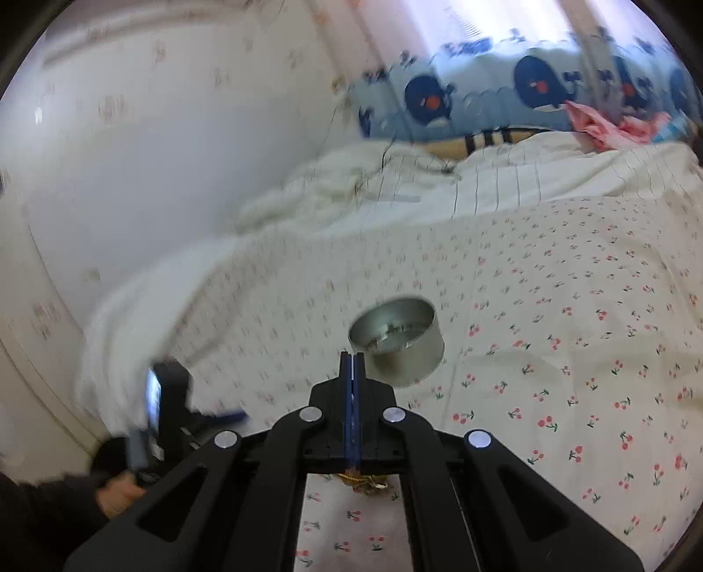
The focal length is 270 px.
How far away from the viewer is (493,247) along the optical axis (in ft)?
1.301

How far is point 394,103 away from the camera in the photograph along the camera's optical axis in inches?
35.64

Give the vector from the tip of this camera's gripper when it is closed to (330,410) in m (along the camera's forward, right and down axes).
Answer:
(-0.043, -0.009, 0.002)

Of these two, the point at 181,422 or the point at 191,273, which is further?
the point at 191,273

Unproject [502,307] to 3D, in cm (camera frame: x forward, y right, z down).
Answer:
(28.4, 17.6, 1.4)

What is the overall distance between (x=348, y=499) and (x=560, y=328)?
0.826ft

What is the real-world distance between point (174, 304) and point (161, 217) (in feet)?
1.558

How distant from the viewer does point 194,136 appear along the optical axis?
30.83 inches

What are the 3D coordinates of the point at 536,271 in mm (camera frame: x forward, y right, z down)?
(305, 248, -33)

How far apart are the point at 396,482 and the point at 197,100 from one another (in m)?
1.297

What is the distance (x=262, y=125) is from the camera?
3.292 ft

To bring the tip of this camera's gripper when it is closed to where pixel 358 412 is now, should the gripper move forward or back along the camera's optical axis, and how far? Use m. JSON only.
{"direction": "back", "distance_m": 0.044}

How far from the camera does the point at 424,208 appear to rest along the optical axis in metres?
0.648

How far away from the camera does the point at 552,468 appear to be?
124 millimetres

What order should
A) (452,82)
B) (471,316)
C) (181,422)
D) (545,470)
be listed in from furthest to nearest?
(452,82)
(471,316)
(181,422)
(545,470)

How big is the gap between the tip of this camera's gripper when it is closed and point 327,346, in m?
0.233

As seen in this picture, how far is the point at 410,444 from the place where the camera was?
0.215 ft

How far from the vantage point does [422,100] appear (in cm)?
85.0

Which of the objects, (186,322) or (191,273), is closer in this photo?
(186,322)

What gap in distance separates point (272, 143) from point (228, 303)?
877 mm

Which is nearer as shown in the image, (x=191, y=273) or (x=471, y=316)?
(x=471, y=316)

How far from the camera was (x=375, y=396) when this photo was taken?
93 millimetres

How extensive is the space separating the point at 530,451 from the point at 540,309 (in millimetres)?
159

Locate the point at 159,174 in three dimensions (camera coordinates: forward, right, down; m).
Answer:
(0.698, -0.680, -0.426)

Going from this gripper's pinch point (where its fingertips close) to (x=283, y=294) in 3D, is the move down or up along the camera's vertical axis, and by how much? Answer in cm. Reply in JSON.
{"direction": "up", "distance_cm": 4.0}

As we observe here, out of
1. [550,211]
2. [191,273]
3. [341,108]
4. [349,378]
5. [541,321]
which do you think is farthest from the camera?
[341,108]

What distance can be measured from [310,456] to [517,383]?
0.211 metres
